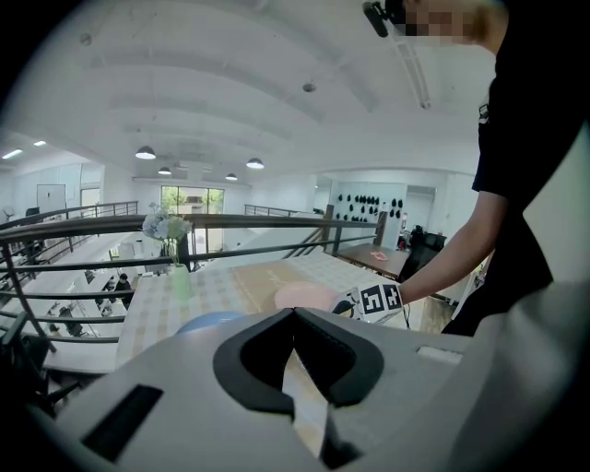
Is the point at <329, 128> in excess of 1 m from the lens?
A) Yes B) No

A) Yes

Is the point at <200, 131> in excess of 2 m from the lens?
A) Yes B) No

A) Yes

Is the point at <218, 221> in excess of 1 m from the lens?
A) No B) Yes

A) No

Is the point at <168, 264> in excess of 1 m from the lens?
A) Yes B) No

B) No

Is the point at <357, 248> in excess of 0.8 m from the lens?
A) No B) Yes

B) Yes

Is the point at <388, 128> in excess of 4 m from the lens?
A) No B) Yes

A) No

